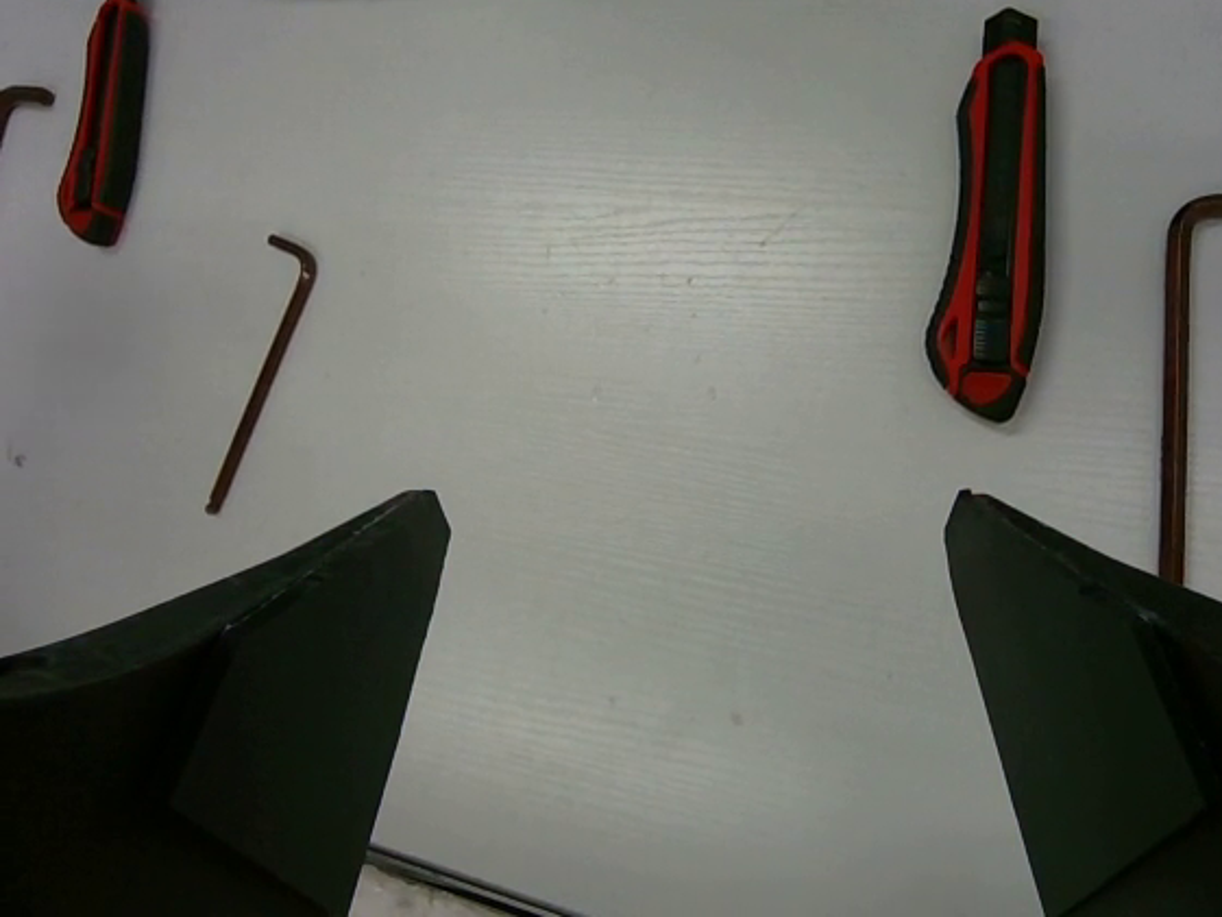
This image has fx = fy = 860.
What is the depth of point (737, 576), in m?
0.349
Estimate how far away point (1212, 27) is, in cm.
31.9
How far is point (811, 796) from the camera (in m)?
0.328
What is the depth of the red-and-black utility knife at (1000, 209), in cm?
33.3
